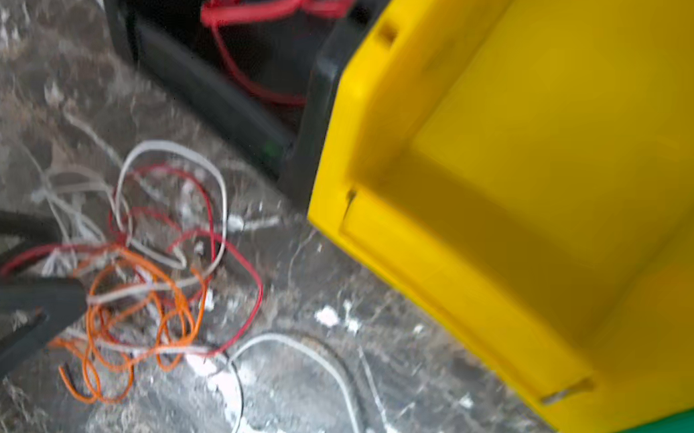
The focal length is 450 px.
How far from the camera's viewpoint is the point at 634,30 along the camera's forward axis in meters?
0.19

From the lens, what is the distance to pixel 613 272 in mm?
185

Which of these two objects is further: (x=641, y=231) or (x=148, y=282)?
(x=148, y=282)

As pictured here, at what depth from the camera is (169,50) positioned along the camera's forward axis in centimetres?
18.5

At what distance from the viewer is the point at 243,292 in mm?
215

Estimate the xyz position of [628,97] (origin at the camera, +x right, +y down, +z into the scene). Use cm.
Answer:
(10.5, -4.1, 19.0)

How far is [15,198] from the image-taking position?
249mm

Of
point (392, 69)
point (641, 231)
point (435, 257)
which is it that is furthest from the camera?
point (641, 231)

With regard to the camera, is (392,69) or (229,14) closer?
(392,69)

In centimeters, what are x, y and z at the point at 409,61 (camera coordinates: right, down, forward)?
(1.8, -4.3, 14.3)

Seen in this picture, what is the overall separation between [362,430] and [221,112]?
14.3cm

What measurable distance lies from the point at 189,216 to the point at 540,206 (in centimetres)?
16.1

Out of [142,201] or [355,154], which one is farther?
[142,201]

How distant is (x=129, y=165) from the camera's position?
0.771 feet

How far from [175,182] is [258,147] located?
0.239 feet

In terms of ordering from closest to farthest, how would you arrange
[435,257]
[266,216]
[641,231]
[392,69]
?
[392,69] → [435,257] → [641,231] → [266,216]

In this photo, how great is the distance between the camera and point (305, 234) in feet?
0.70

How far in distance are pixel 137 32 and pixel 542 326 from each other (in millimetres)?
190

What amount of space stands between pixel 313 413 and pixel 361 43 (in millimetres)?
150

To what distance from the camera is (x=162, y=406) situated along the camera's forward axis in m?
0.22

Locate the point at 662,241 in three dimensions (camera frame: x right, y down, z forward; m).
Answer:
(0.114, 0.010, 0.183)

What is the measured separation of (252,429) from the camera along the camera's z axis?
0.681 feet

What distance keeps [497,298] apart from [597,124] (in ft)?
0.28
